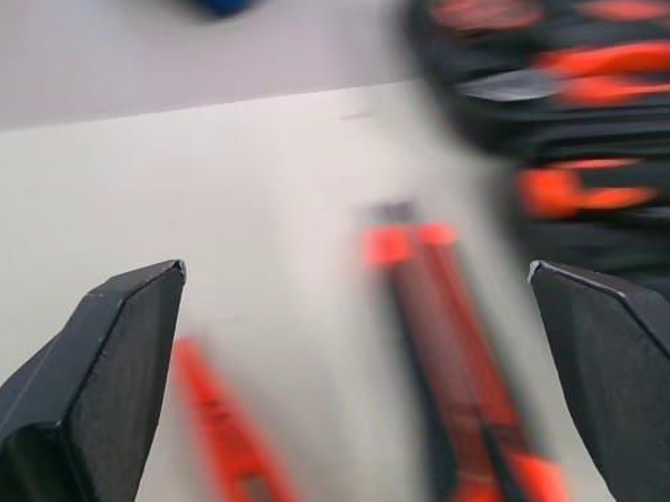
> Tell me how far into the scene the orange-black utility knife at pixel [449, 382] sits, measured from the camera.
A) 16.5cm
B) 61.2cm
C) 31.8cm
A
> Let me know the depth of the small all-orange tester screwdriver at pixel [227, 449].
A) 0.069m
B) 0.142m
B
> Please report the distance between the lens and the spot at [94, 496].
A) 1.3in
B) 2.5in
B
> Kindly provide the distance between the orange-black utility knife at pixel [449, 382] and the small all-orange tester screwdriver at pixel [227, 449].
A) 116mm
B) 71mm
B
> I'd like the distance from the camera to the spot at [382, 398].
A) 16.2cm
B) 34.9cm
A
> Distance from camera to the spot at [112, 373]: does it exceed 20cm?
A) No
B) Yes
A
